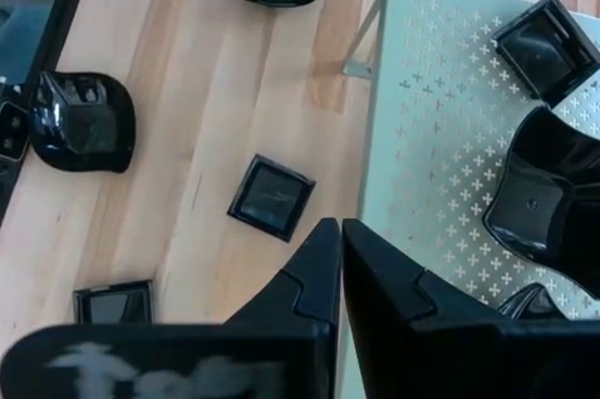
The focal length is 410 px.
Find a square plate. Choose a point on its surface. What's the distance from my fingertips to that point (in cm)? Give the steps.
Where the fingertips would meet: pixel (349, 242), depth ≈ 10.9 cm
Square plate: pixel (116, 304), depth ≈ 33.9 cm
Ahead = object depth - fingertip depth = 33.9 - 10.9 = 23.0 cm
Right of the fingertips ≈ -17.2 cm
Down from the fingertips ≈ 9.1 cm
Distance = √(ahead² + right² + down²) = √(23.0² + (-17.2)² + 9.1²) = 30.1 cm
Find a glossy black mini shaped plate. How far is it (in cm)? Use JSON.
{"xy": [559, 216], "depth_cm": 26.4}
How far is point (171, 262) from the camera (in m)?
0.361
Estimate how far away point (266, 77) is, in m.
0.408
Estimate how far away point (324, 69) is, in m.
0.421
